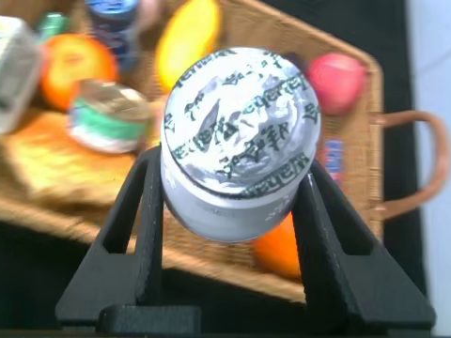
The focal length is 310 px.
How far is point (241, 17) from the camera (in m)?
0.376
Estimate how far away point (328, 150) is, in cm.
36.6
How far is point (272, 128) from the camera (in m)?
0.074
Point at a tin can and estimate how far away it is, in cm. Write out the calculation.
Location: (117, 31)
Opposite edges: (93, 35), (136, 35)
Span in pixels = 136 − 93 = 43 px
Actual span ≈ 4.1 cm
Depth = focal length × actual span / span in pixels = 310 × 4.1 / 43 = 29.6 cm
